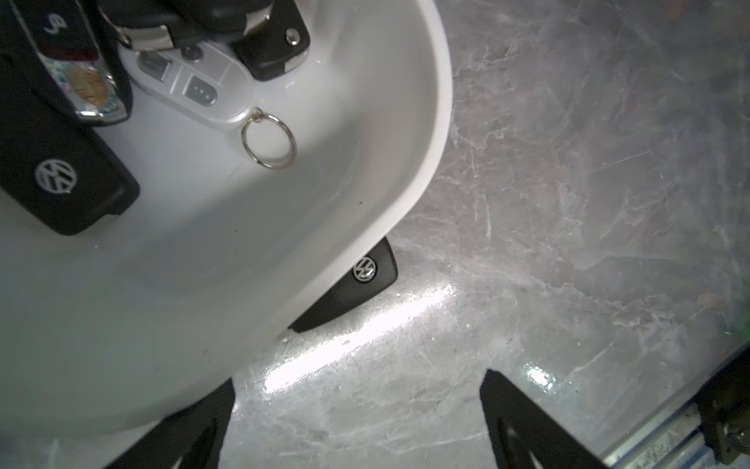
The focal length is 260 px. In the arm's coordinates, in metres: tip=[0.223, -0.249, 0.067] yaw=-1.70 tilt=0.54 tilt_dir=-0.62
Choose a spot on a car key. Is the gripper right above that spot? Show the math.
Car key: at (357, 284)
Spot straight below the gripper: (336, 330)
Gap right in the image ≈ 0.008 m
Gap up in the image ≈ 0.027 m
Image right, in the arm's axes = (cos(yaw), sin(yaw)) = (cos(-1.70), sin(-1.70)) = (-0.129, -0.992)
Image up, in the arm's axes = (-sin(yaw), cos(yaw)) = (0.992, -0.129)
Move = gap right × image right + gap up × image up = 0.008 × (-0.129, -0.992) + 0.027 × (0.992, -0.129) = (0.026, -0.011) m
Target = tip + move = (0.223, -0.249) + (0.026, -0.011) = (0.249, -0.260) m
Distance to move = √(0.026² + (-0.011)²) = 0.028 m
Lined up (within 0.02 m)? 0.028 ≥ 0.02, so no
